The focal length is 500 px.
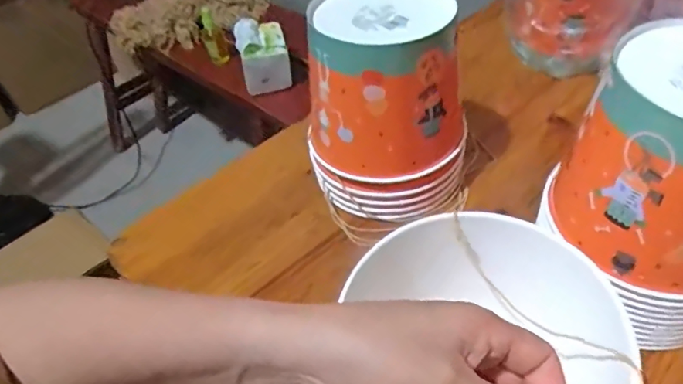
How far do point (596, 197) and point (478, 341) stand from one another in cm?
17.4

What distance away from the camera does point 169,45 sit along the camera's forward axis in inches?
52.83

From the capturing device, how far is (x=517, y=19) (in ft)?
2.15

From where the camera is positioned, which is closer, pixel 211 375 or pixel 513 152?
pixel 211 375

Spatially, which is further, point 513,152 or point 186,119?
point 186,119

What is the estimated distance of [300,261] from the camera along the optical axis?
50.0 cm

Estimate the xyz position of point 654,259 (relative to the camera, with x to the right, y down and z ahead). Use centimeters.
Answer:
(21.3, 4.6, 32.8)

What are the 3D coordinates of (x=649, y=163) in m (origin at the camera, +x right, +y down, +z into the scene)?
(0.190, -0.018, 0.299)

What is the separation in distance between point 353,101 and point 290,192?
165 mm

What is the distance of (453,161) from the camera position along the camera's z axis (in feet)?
1.65

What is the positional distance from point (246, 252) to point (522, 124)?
1.159 feet

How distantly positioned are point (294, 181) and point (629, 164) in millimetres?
354

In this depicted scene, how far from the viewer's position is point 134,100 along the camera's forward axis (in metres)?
1.67

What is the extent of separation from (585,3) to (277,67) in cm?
64.1

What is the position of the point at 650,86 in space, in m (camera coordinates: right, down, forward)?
(0.194, -0.066, 0.304)

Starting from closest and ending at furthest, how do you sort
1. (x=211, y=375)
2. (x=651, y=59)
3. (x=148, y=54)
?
(x=211, y=375)
(x=651, y=59)
(x=148, y=54)

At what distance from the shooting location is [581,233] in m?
0.36

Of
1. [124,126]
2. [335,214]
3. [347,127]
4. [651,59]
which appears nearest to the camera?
[651,59]

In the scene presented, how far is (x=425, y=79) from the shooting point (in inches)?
16.70

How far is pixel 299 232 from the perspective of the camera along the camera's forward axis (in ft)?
1.71

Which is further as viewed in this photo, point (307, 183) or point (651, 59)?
point (307, 183)

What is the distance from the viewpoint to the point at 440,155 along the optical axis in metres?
0.48

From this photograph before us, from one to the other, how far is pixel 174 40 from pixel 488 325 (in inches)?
50.55
